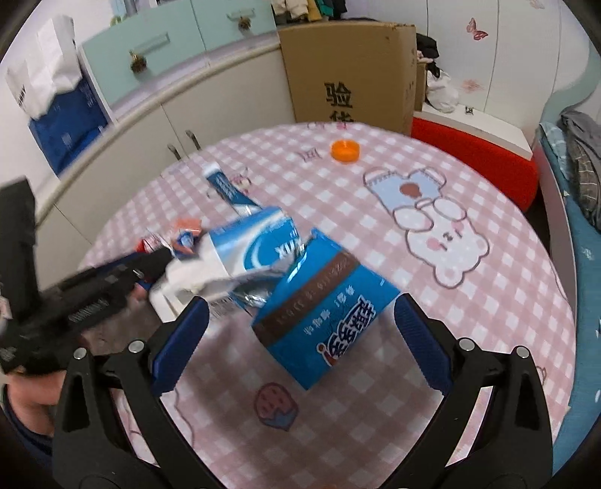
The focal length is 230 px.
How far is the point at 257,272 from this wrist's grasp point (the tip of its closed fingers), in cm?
3.0

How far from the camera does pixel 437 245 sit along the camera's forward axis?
158 mm

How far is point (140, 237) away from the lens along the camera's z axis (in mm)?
218

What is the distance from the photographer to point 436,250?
0.15 metres

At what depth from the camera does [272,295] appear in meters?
0.12

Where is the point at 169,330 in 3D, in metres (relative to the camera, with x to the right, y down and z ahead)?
(-0.054, 0.040, 0.076)

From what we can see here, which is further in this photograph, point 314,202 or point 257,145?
point 257,145

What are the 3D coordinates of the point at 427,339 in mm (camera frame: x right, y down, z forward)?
(50, 43, 75)

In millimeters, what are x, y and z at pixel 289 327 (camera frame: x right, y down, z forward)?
(-7, 50, 115)

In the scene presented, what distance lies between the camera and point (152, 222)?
0.23 meters

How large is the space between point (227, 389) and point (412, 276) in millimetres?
147

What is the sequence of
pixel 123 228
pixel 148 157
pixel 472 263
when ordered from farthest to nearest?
pixel 148 157 > pixel 123 228 > pixel 472 263

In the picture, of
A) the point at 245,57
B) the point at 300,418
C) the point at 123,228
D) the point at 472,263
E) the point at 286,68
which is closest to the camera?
the point at 300,418

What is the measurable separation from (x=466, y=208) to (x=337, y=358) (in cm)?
16.8

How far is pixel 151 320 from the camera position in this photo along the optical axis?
15.5cm

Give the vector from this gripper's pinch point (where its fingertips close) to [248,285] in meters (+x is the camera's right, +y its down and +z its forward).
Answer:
(-0.034, -0.004, 0.006)

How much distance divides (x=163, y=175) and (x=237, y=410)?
309 mm

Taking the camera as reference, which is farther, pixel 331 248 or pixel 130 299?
pixel 130 299

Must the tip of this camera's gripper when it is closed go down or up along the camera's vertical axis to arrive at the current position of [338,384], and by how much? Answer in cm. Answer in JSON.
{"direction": "down", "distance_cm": 5.3}

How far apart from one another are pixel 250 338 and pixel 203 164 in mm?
234

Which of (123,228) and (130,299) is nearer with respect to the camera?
(130,299)

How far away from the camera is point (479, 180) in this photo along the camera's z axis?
0.19 metres

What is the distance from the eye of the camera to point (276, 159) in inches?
10.03

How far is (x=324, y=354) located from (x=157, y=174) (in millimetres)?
629

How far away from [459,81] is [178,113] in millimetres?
1353

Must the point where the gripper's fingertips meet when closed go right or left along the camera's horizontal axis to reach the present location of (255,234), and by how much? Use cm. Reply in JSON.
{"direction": "left", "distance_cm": 3.3}

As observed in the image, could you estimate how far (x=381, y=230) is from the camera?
6.88 inches
